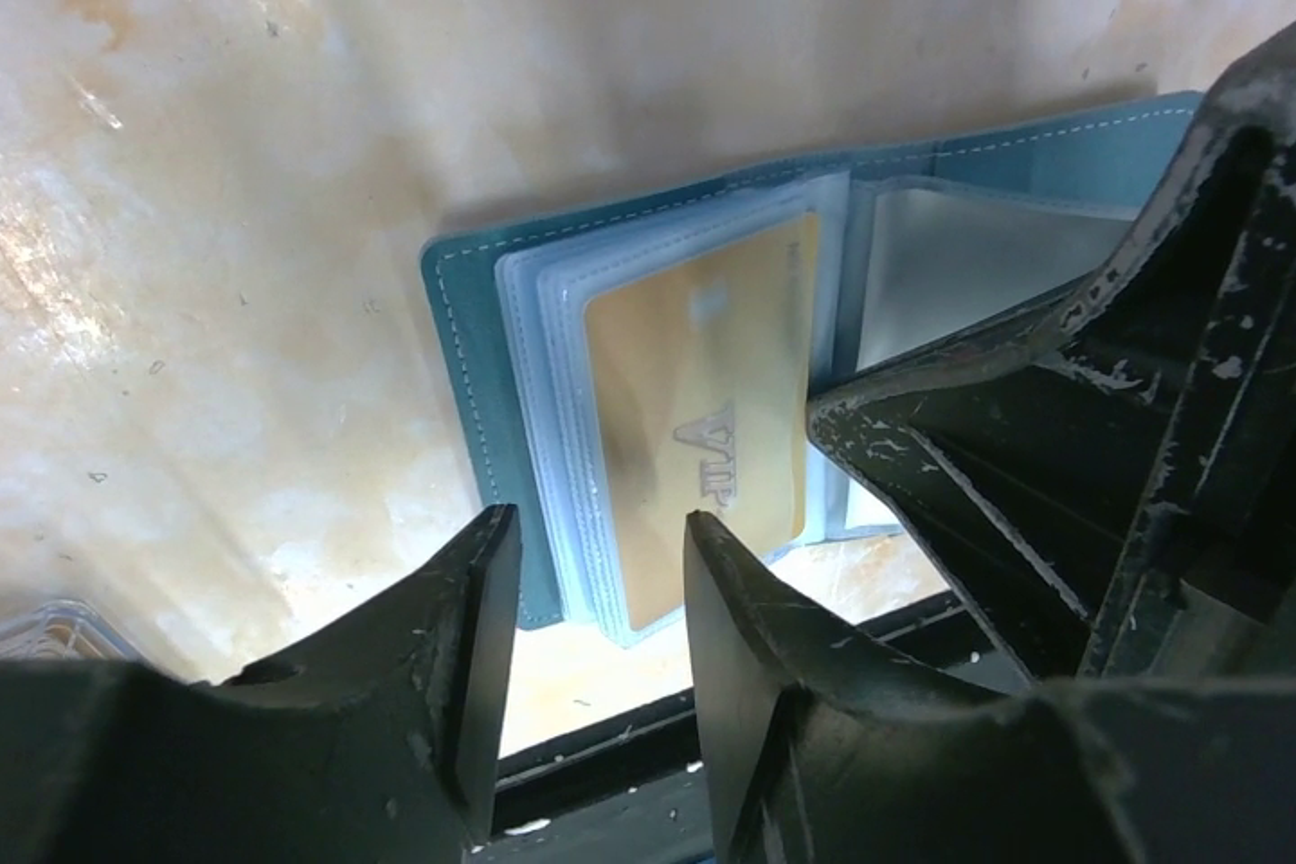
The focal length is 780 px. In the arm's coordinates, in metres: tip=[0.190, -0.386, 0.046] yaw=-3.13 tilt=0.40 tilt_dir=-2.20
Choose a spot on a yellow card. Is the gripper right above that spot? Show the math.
Yellow card: pixel (702, 328)
Going straight down, the gripper lands at: (579, 490)
Error right in the picture ≈ 0.025 m
Error up in the picture ≈ 0.033 m
Picture right, in the arm's axes = (cos(yaw), sin(yaw)) = (cos(-3.13), sin(-3.13)) = (-1.000, -0.012)
Picture up, in the arm's axes = (-sin(yaw), cos(yaw)) = (0.012, -1.000)
Move = error right × picture right + error up × picture up = 0.025 × (-1.000, -0.012) + 0.033 × (0.012, -1.000) = (-0.025, -0.033) m
Goal = tip + move = (0.190, -0.386) + (-0.025, -0.033) = (0.165, -0.419) m
Distance to move = √((-0.025)² + (-0.033)²) = 0.041 m
Lined up (within 0.02 m)? 0.041 ≥ 0.02, so no
